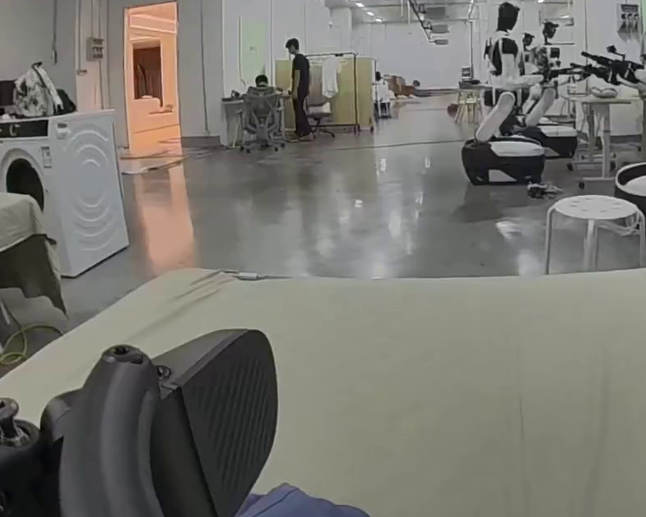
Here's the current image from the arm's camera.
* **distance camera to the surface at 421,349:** 0.81 m
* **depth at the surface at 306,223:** 3.42 m
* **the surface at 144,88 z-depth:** 7.56 m
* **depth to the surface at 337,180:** 4.67 m
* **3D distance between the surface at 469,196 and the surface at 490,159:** 0.37 m
